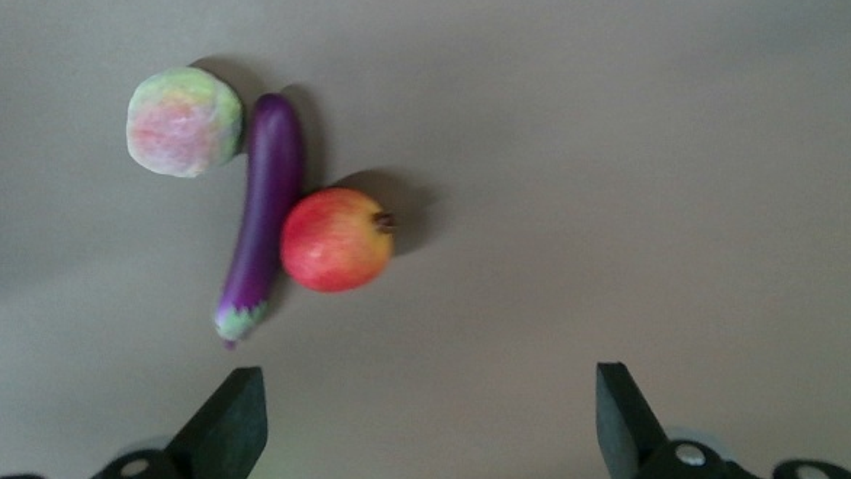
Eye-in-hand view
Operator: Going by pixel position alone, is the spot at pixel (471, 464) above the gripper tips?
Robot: no
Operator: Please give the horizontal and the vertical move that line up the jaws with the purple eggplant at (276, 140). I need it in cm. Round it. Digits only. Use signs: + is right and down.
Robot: [-12, -5]
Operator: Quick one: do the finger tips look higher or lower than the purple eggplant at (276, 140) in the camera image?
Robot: lower
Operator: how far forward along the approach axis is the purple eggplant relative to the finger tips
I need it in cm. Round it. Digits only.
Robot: 23
